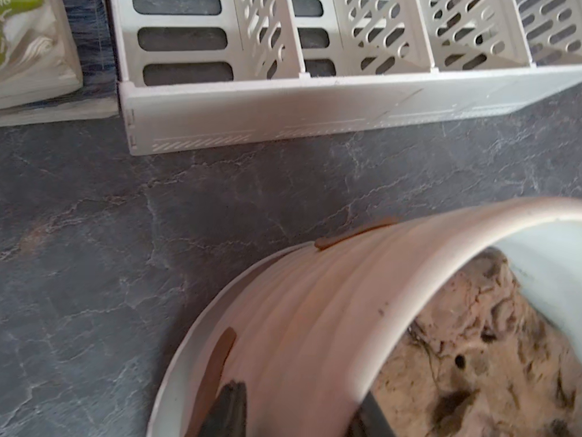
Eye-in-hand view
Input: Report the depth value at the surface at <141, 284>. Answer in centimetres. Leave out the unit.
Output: 23.3
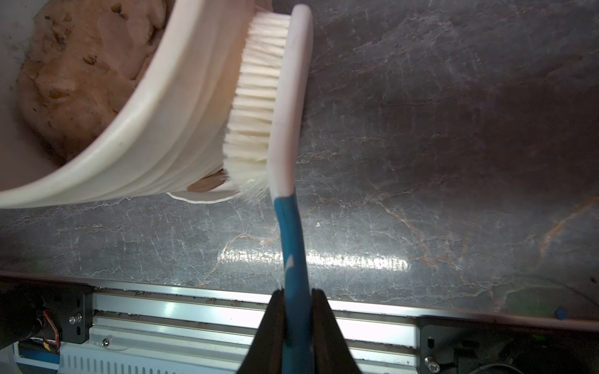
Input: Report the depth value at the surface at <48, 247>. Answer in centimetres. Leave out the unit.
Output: 29.8
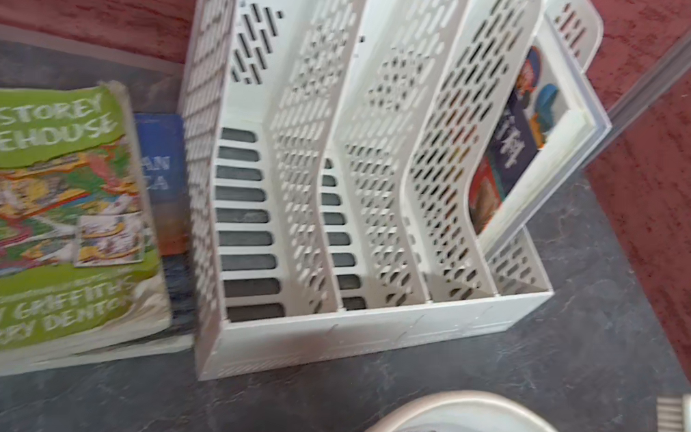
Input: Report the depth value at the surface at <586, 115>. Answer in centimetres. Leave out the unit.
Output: 35.1
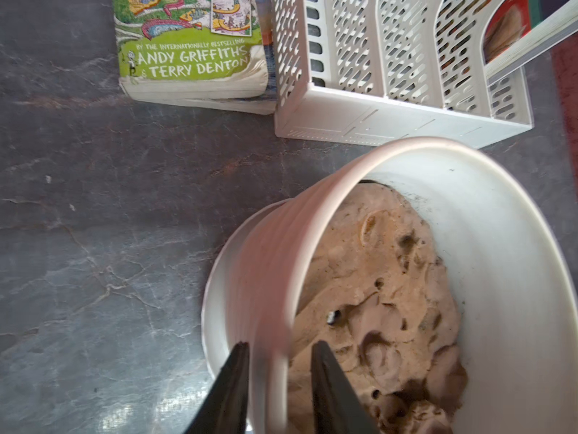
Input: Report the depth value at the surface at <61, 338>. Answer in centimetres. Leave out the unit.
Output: 19.2
